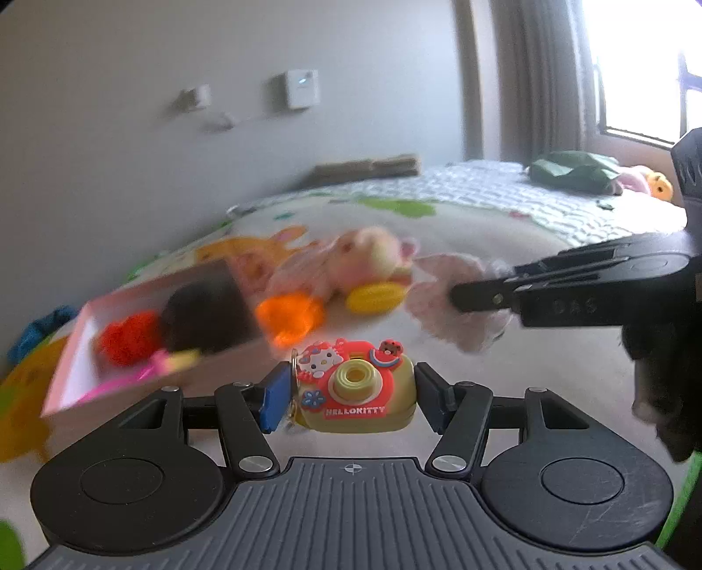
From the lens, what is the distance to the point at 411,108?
1.398 metres

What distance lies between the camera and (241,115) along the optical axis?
102.4 centimetres

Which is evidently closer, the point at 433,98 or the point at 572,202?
the point at 572,202

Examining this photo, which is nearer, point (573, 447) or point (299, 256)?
point (573, 447)

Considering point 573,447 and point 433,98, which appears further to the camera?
point 433,98

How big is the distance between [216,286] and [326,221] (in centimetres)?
30.4

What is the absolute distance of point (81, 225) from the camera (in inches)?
33.67

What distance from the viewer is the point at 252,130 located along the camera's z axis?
3.503 feet

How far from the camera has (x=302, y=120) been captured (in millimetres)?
1148

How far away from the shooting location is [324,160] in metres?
1.254

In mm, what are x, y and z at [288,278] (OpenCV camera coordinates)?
(-78, -13, 392)

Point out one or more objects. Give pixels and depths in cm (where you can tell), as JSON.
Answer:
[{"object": "cloth", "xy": [464, 337]}, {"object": "open pink box", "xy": [145, 287], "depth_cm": 32.0}]

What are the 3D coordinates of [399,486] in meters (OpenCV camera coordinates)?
(0.009, 0.038, 0.055)

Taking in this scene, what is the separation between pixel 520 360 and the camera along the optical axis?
10.40 inches

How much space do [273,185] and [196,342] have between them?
1.028 meters

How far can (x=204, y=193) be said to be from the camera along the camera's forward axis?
3.501 ft

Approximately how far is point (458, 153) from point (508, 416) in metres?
1.861

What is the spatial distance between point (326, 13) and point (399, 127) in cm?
64.2
